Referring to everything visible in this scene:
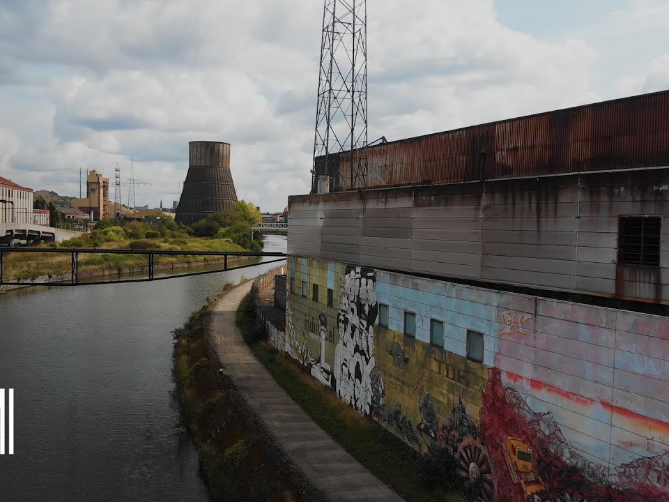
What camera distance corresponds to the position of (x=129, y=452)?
18.5 meters

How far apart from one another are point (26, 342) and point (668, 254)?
97.7 feet

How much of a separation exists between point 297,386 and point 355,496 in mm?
8562

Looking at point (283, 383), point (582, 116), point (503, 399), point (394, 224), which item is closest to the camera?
point (503, 399)

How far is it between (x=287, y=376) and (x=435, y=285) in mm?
10428

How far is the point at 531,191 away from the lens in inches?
498

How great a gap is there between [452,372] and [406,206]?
494 centimetres

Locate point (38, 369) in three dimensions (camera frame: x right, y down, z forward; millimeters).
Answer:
(-12679, 5097, 26278)

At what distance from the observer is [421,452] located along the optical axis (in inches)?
583

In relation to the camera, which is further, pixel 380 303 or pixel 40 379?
pixel 40 379

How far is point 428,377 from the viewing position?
14595 mm

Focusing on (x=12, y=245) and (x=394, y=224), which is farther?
(x=12, y=245)

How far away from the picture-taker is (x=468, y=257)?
14.4m

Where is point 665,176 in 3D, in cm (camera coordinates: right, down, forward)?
(532, -121, 1045)

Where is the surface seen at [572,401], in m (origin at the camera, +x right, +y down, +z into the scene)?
(3.91, 2.47, 10.60)

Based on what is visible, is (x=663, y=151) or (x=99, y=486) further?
(x=99, y=486)

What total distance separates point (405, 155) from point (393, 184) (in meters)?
1.17

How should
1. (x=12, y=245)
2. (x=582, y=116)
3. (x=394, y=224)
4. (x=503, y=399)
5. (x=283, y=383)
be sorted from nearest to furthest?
(x=503, y=399), (x=582, y=116), (x=394, y=224), (x=283, y=383), (x=12, y=245)

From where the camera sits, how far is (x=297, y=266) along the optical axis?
23.9m

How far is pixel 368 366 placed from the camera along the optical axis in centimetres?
1783

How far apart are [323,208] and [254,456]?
8910 mm

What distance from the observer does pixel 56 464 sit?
1754cm

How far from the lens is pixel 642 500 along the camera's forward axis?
937 cm
